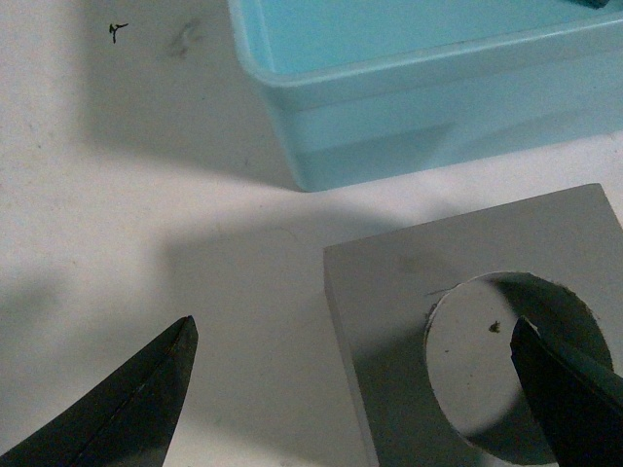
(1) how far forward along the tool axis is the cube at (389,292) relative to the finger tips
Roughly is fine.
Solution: Around 1 cm forward.
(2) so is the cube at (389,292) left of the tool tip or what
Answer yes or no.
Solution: no
